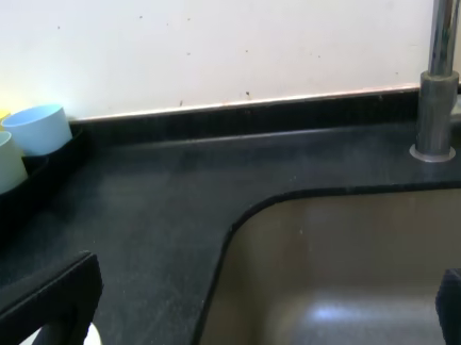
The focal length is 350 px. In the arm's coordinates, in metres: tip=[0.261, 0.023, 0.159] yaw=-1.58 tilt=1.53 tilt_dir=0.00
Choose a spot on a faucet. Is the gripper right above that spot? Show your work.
Faucet: pixel (445, 58)
Spot straight below the gripper: below the picture
Offset right in the picture ~ 0.170 m
Offset up in the picture ~ 0.297 m
Picture right, in the arm's axes = (cos(yaw), sin(yaw)) = (cos(-1.58), sin(-1.58)) = (-0.009, -1.000)
Picture up, in the arm's axes = (-sin(yaw), cos(yaw)) = (1.000, -0.009)
Move = offset right * picture right + offset up * picture up = 0.170 * (-0.009, -1.000) + 0.297 * (1.000, -0.009) = (0.295, -0.173) m
Target = tip + move = (0.261, 0.023) + (0.295, -0.173) = (0.556, -0.150) m
Distance to move = sqrt(0.295**2 + (-0.173)**2) = 0.342 m
Lined up (within 0.02 m)? 0.342 >= 0.02, so no
